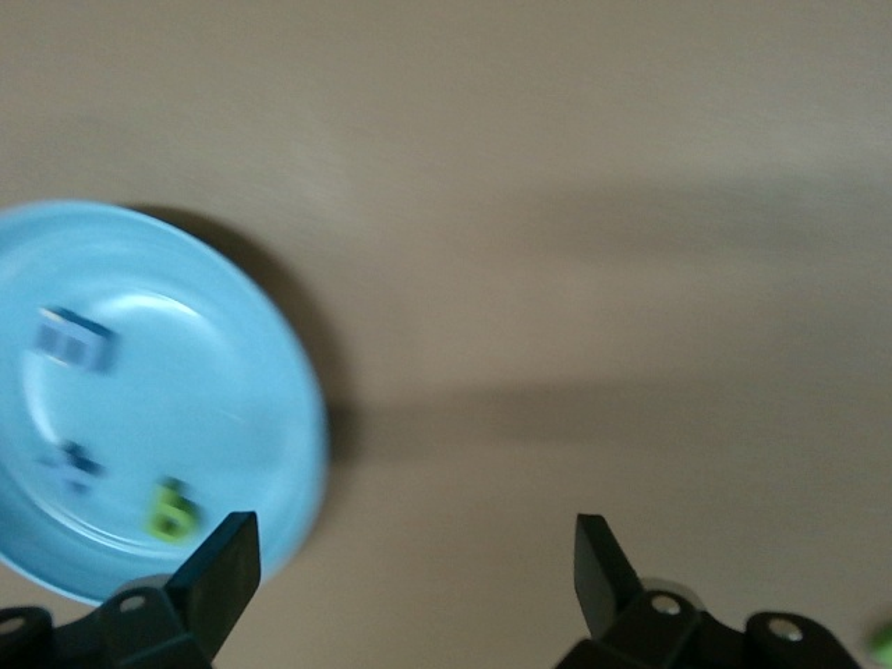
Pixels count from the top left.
Could you tell me how far to the left or right the yellow-green letter located at (169, 510) is from the fingers? (in cm) Return JSON. Use signs: + is right. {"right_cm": -13}
Depth estimate for the yellow-green letter located at (169, 510), please. (in cm) Return JSON. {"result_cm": 27}
